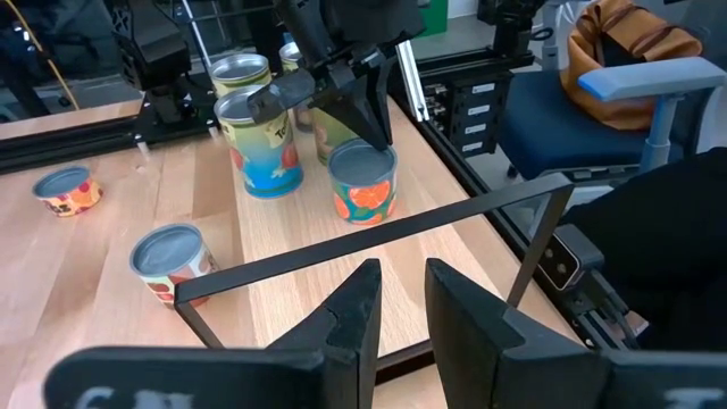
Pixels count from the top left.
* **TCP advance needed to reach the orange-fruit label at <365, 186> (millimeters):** 211
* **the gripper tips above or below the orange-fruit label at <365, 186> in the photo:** below
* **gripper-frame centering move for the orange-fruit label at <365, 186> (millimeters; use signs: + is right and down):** (-12, 36)
